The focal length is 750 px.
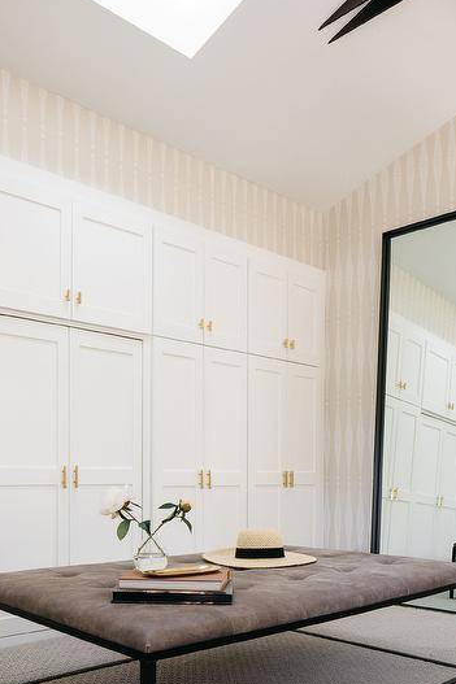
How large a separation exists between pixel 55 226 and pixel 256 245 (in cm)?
151

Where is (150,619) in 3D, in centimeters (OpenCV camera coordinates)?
(-18, 66, 174)

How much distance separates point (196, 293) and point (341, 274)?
4.23ft

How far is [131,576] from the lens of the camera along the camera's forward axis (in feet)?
6.56

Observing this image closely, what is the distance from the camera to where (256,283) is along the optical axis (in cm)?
456

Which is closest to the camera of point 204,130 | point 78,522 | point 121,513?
point 121,513

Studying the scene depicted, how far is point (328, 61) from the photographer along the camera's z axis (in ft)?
12.9

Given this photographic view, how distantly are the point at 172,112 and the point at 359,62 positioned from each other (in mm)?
1020

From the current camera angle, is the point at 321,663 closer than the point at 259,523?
Yes

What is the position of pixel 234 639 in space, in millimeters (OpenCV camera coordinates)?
(16, 736, 1823)

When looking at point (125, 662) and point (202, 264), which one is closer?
point (125, 662)

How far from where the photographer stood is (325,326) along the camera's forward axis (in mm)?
5073

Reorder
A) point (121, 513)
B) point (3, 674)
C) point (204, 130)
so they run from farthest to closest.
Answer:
point (204, 130) → point (3, 674) → point (121, 513)

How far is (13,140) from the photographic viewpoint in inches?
136

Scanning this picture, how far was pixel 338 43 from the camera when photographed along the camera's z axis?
3.84 meters

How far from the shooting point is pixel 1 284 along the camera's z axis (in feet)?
10.7

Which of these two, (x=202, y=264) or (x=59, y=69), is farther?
(x=202, y=264)

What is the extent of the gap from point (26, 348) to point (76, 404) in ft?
1.18

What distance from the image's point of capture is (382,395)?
15.0 feet

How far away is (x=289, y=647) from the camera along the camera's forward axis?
305 centimetres

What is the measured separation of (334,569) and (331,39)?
261 centimetres

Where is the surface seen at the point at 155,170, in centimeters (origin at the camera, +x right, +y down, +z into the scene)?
(-40, -93, 411)

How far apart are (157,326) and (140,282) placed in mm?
245
